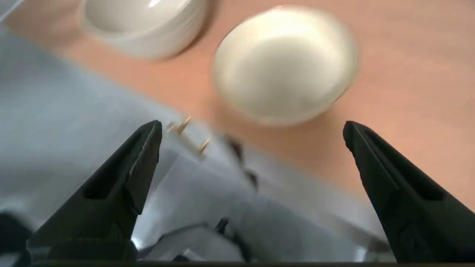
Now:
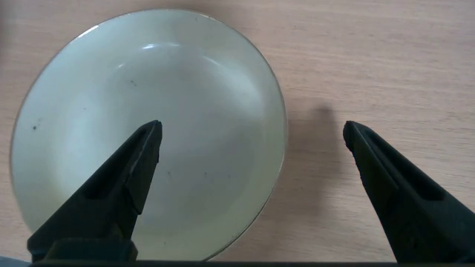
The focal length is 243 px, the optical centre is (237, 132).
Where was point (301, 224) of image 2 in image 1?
[342, 150]
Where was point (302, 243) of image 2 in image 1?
[340, 161]
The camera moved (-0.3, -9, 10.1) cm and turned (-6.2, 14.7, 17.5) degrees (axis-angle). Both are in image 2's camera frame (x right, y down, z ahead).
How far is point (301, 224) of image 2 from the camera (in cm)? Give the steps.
Same point in image 1: (342, 150)
Lens distortion: small
Corrected for the turn = (342, 150) rotated by (6.2, -14.7, -17.5) degrees = (272, 102)
Disparity in y = 102 - 224 = -122 px
Pixels from centre = 102 - 132 = -30 px
Depth = (focal length * move down - pixels from centre * move ahead) / disparity = (243 * (-9) - (-30) * 10.1) / (-122) = (-2187 - (-303)) / (-122) = -1884 / (-122) = 15.4 cm
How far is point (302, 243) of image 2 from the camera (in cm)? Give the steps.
Same point in image 1: (340, 161)
Lens distortion: small
Corrected for the turn = (340, 161) rotated by (6.2, -14.7, -17.5) degrees = (273, 113)
Disparity in y = 113 - 243 = -130 px
Pixels from centre = 113 - 132 = -19 px
Depth = (focal length * move down - pixels from centre * move ahead) / disparity = (243 * (-9) - (-19) * 10.1) / (-130) = (-2187 - (-191.9)) / (-130) = -1995.1 / (-130) = 15.3 cm
